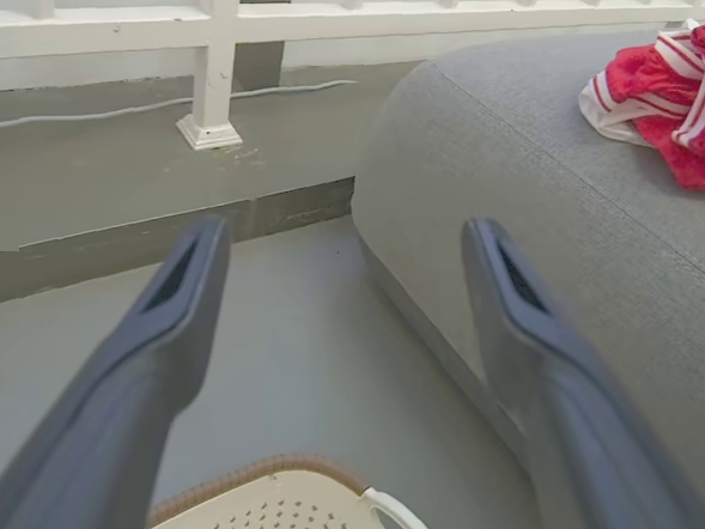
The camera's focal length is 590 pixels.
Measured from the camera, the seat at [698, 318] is 0.40 m away.
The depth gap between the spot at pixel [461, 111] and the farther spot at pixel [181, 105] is 0.32 m.
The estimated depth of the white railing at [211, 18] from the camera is 0.68 m.
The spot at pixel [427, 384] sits 0.68 m from the camera.
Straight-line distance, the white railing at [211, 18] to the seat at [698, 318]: 0.59 m.
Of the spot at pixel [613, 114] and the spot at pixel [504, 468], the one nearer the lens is the spot at pixel [613, 114].
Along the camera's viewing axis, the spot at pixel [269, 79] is 0.99 m out.
